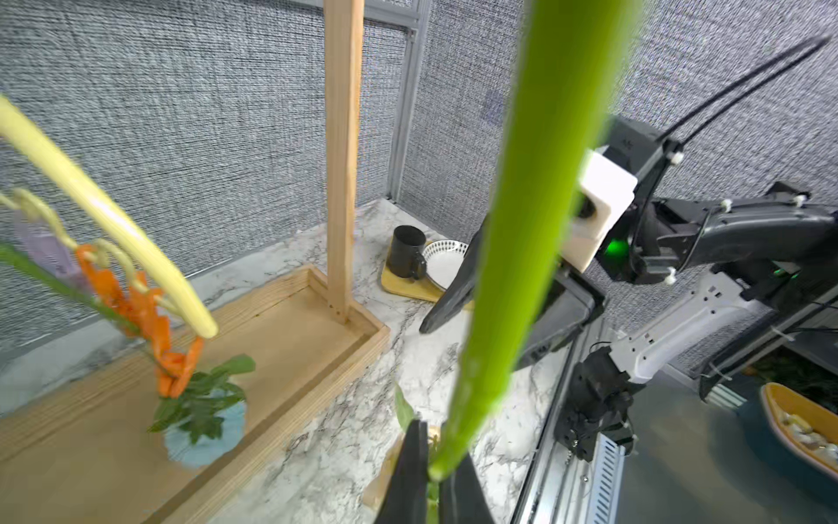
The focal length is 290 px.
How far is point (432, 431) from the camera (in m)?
0.462
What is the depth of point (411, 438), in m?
0.084
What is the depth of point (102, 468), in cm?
35.7
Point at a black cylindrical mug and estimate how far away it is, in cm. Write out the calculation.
Position in the image: (406, 263)
Edge pixels: (405, 277), (410, 225)
Span in pixels = √((410 − 405)² + (277 − 225)²) = 52 px
True span ≈ 12.0 cm
Distance = focal length × true span ÷ span in pixels = 290 × 12.0 ÷ 52 = 66.9 cm
